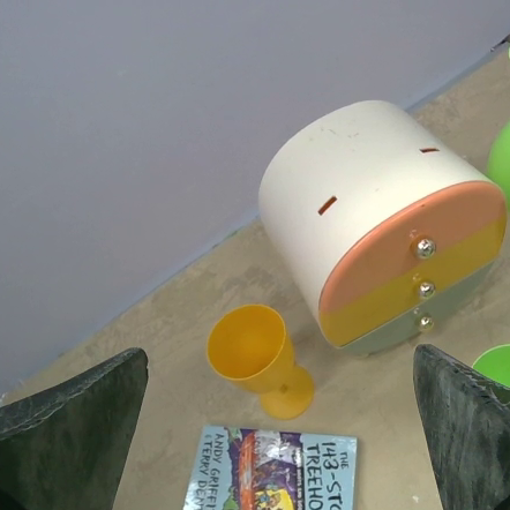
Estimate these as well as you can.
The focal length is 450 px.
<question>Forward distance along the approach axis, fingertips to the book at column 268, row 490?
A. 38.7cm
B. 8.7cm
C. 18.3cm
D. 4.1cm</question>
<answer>B</answer>
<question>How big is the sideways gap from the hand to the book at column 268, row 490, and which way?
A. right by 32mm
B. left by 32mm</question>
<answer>B</answer>
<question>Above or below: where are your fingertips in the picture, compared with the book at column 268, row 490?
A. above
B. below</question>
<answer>A</answer>
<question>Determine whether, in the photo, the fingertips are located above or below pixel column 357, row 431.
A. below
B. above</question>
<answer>B</answer>
